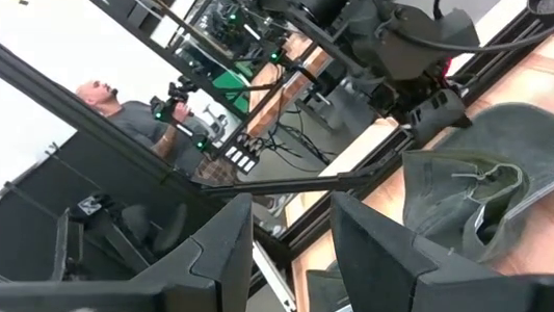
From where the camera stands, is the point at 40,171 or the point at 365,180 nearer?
the point at 365,180

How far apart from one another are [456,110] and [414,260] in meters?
0.34

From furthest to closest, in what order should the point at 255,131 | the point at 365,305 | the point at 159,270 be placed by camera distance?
the point at 255,131 → the point at 365,305 → the point at 159,270

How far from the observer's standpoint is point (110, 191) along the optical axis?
2.88 m

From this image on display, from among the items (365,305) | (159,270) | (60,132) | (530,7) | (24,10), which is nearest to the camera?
(159,270)

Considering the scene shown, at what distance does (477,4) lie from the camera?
7.830 feet

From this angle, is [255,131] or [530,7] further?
[255,131]

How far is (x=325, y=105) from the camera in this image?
2845 mm

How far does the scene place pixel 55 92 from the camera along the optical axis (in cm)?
51.3

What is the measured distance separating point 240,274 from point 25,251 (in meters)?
2.72

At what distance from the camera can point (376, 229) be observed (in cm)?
7.9

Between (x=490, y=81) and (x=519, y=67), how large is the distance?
0.04 metres

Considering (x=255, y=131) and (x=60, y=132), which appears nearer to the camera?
(x=255, y=131)

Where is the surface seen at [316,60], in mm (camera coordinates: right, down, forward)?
(174, -421, 1506)

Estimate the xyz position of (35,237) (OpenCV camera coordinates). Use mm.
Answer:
(-1657, 561, 2259)

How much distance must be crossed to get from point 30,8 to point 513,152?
2.51 metres

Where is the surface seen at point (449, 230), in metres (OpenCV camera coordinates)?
(0.202, 0.087, 0.405)

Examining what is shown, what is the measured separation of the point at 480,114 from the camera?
1.544 ft

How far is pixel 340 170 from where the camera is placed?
737 mm

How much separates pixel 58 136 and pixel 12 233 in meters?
1.07

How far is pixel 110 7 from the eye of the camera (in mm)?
1604

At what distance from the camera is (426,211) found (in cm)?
45.4

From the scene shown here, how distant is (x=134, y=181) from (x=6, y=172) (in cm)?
139.8
